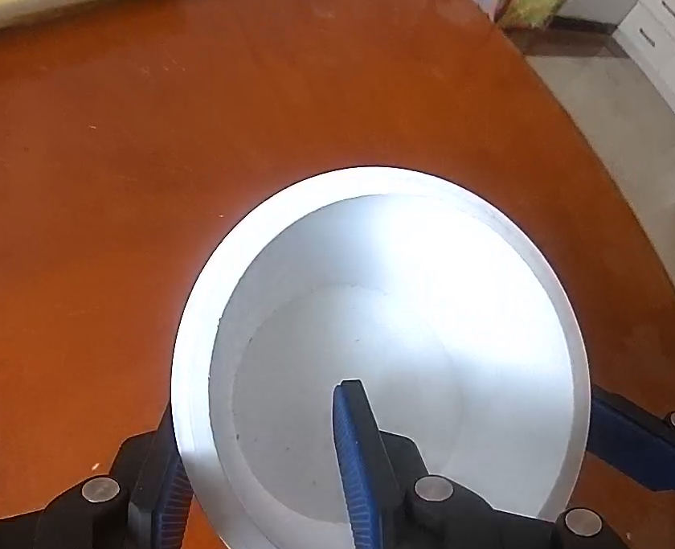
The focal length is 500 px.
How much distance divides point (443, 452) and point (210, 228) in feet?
0.457

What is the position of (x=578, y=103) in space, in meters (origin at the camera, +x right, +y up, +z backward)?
(1.087, 0.739, -1.918)

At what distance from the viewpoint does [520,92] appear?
354 millimetres

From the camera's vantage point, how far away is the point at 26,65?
0.224m

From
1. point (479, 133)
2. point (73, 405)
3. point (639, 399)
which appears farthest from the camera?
point (479, 133)

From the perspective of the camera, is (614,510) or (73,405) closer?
(73,405)

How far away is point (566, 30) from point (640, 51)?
1.911 ft

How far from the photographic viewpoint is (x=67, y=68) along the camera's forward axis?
232 mm

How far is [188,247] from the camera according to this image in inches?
8.28

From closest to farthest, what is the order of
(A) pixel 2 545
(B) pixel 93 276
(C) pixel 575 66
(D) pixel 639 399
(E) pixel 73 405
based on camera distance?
(A) pixel 2 545 → (E) pixel 73 405 → (B) pixel 93 276 → (D) pixel 639 399 → (C) pixel 575 66

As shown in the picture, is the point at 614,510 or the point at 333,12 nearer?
the point at 614,510

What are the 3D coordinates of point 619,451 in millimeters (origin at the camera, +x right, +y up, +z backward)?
(82, -50, -119)

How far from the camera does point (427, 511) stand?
75mm

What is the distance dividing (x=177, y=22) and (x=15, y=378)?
23.3cm

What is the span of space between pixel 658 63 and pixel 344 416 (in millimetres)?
3131

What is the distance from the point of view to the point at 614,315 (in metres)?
0.281

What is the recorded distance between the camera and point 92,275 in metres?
0.190

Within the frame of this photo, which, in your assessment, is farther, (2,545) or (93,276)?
(93,276)

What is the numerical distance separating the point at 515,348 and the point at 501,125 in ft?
0.761

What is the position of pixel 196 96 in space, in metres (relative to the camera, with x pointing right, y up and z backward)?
(-0.075, 0.097, -0.250)

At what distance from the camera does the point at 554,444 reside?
11.9 centimetres

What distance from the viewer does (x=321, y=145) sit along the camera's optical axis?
26.1 cm

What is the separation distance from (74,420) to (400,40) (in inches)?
12.58
